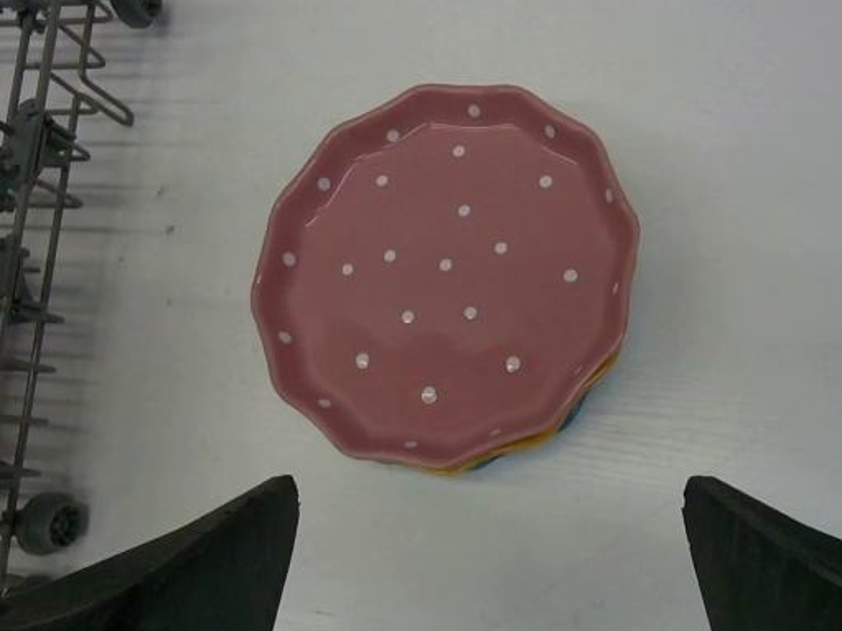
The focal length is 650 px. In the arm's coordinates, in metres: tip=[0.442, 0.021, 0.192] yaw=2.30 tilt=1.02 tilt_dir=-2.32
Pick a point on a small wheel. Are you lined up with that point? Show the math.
Small wheel: pixel (43, 523)
Where the gripper would land if it went straight down: (548, 502)
Gap right in the image ≈ -0.276 m
Gap up in the image ≈ -0.010 m
Image right, in the arm's axes = (cos(yaw), sin(yaw)) = (cos(2.30), sin(2.30)) = (-0.666, 0.746)
Image up, in the arm's axes = (-sin(yaw), cos(yaw)) = (-0.746, -0.666)
Move = gap right × image right + gap up × image up = -0.276 × (-0.666, 0.746) + (-0.010) × (-0.746, -0.666) = (0.191, -0.199) m
New position = tip + move = (0.442, 0.021) + (0.191, -0.199) = (0.633, -0.178) m
Length of the move = √(0.191² + (-0.199)²) = 0.276 m
Lined up (within 0.02 m)? 0.276 ≥ 0.02, so no
